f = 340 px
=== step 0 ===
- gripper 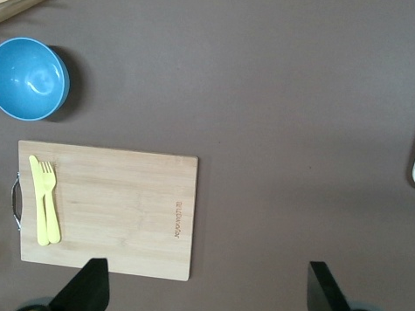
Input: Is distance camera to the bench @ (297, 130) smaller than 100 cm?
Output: yep
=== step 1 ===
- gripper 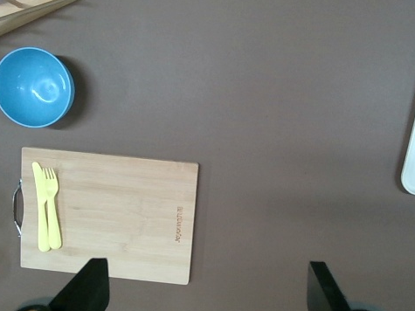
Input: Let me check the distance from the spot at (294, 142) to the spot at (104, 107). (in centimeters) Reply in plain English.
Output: The direct distance between the spot at (294, 142) and the spot at (104, 107) works out to 35.5 cm.
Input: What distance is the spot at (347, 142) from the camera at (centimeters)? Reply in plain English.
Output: The estimated depth of the spot at (347, 142) from the camera is 61.1 cm.
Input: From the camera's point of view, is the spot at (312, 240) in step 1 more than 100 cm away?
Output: nope
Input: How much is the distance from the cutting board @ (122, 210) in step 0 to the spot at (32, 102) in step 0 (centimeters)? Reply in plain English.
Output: Measured in 3D, the distance from the cutting board @ (122, 210) in step 0 to the spot at (32, 102) in step 0 is 24.6 cm.
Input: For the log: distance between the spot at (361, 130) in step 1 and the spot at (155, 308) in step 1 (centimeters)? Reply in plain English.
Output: distance from the spot at (361, 130) in step 1 to the spot at (155, 308) in step 1 is roughly 52.7 cm
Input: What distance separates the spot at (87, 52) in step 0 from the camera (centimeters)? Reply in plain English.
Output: The distance from the camera to the spot at (87, 52) in step 0 comes out to 60.3 cm.
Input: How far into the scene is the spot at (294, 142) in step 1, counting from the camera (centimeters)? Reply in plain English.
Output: The distance from the camera to the spot at (294, 142) in step 1 comes out to 61.8 cm.
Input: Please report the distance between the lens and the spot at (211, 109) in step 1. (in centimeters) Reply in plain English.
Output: The spot at (211, 109) in step 1 has a depth from the camera of 62.1 cm.
